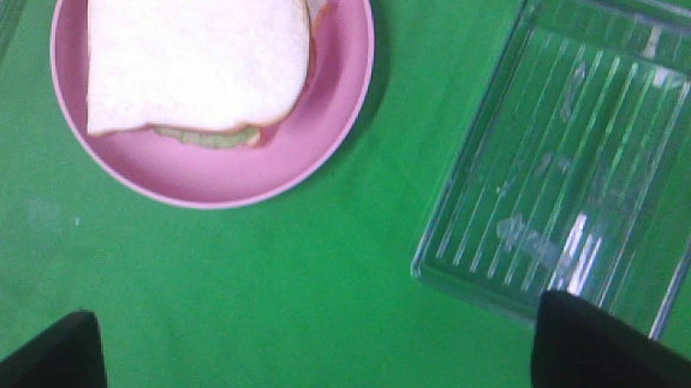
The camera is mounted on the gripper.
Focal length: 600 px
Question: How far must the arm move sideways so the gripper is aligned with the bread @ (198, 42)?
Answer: left 5.7 cm

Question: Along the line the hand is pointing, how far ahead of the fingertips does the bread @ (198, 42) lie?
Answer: 25.3 cm

